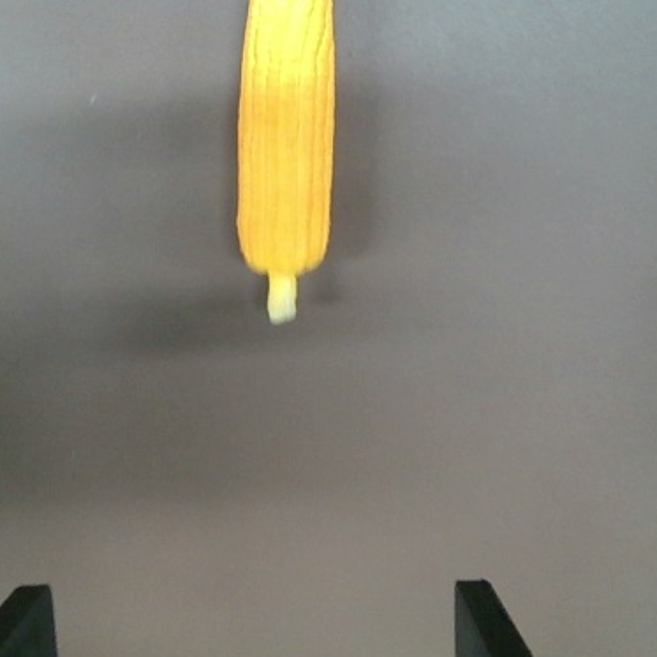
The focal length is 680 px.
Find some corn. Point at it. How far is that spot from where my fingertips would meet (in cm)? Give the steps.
Where the fingertips would meet: at (257, 590), depth ≈ 16.4 cm
Corn: at (287, 94), depth ≈ 32.3 cm
Ahead = object depth - fingertip depth = 32.3 - 16.4 = 15.9 cm
Right of the fingertips ≈ 0.4 cm
Down from the fingertips ≈ -17.8 cm
Total distance = sqrt(ahead^2 + right^2 + down^2) = sqrt(15.9^2 + 0.4^2 + (-17.8)^2) = 23.9 cm
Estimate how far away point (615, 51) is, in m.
0.34
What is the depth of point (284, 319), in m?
0.38
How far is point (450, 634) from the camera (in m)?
0.50
